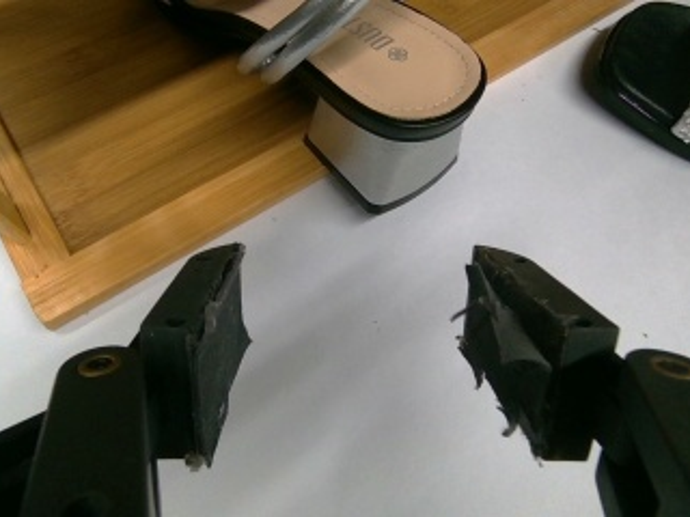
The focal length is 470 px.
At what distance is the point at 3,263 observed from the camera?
18.1 centimetres

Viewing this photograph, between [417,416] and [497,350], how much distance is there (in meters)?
0.10

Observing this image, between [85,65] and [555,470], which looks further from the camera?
[85,65]

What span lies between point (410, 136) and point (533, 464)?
12.7 centimetres

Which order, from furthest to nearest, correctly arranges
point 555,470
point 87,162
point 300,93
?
point 300,93
point 87,162
point 555,470

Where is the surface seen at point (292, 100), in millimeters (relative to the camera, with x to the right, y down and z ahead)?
(-25, -75, 221)

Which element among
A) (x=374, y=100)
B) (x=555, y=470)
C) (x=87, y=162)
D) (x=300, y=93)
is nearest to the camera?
(x=374, y=100)

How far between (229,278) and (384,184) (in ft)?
0.34

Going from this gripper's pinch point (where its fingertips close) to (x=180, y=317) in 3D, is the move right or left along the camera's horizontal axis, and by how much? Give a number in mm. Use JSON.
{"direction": "left", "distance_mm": 30}

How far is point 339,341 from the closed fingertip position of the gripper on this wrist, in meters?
0.07

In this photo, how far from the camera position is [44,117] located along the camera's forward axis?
0.20m

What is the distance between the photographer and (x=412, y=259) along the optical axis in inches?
7.92

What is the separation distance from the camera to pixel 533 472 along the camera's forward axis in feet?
0.57

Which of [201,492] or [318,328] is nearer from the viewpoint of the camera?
[201,492]

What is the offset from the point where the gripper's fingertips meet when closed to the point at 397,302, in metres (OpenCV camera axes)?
(0.019, 0.011, 0.080)

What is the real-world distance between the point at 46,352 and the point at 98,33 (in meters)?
0.16

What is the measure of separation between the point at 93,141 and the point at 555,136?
21.7 centimetres

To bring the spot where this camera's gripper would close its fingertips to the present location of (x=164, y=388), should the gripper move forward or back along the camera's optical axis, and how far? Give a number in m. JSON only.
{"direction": "back", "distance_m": 0.041}

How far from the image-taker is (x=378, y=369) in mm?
182

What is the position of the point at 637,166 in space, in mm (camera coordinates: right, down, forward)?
(140, -44, 232)

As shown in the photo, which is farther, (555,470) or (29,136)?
(29,136)

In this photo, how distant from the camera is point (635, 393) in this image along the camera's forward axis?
0.220ft

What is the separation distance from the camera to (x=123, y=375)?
0.07 meters

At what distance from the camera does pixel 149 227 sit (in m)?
0.18

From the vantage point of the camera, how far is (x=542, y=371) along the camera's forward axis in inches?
3.05

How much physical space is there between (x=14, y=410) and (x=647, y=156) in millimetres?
296

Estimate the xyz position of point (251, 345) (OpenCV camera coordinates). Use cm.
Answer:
(-3.7, 3.4, 18.0)
